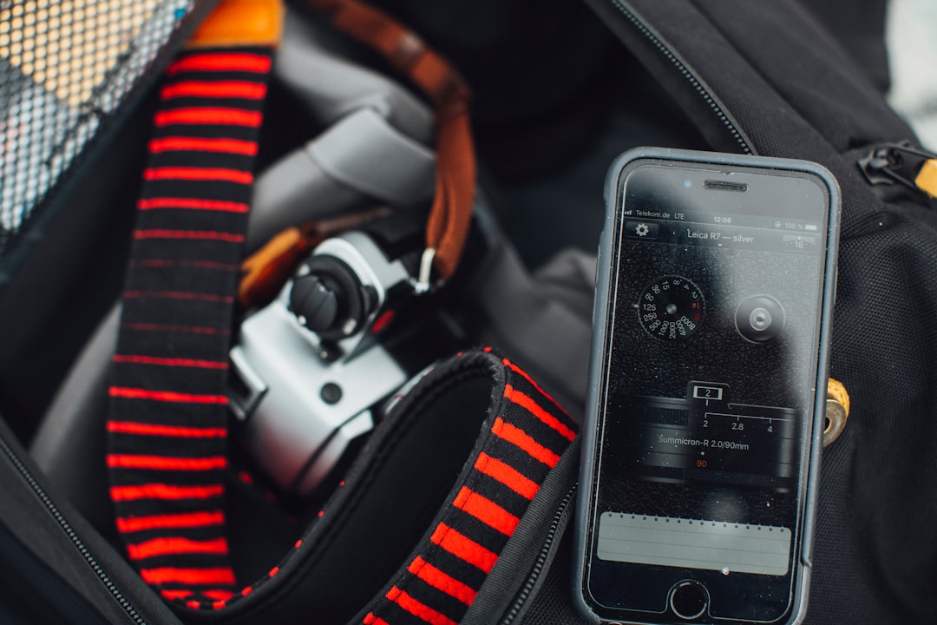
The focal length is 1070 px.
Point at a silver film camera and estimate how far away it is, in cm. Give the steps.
Position in the image: (319, 361)
Edges: (271, 476), (372, 237)
Size in the image = √((372 − 271)² + (476 − 237)²) = 259 px
Actual size ≈ 8.8 cm
Depth = focal length × actual size / size in the image = 1070 × 8.8 / 259 = 36.4 cm
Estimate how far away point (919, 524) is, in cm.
35.0
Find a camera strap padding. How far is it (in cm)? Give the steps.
Position in the image: (186, 325)
Edges: (163, 594), (208, 50)
Size in the image = √((208 − 163)² + (594 − 50)²) = 546 px
Actual size ≈ 18.9 cm
Depth = focal length × actual size / size in the image = 1070 × 18.9 / 546 = 37.0 cm
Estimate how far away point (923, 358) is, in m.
0.340
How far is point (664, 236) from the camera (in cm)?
32.9
